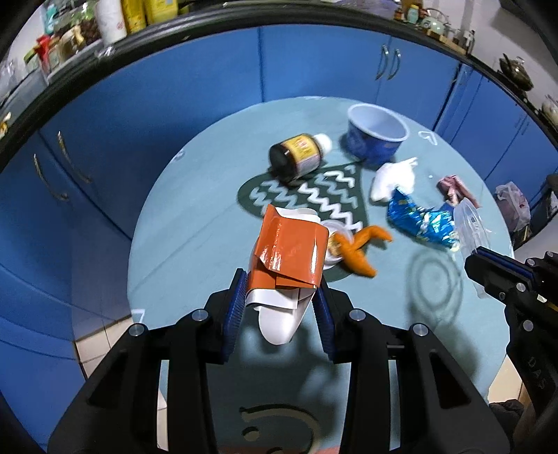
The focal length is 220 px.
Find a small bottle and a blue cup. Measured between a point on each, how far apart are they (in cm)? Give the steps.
Small bottle: pixel (299, 155), depth: about 20.9 cm
Blue cup: pixel (378, 140), depth: about 21.7 cm
Offset in the image plane: about 9.9 cm
Depth offset = 21.7 - 20.9 = 0.8 cm
Distance = sqrt(offset in the image plane^2 + depth offset^2) = sqrt(9.9^2 + 0.8^2) = 9.9 cm
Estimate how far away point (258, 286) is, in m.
0.101
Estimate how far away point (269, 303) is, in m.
0.099
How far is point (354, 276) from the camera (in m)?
0.185
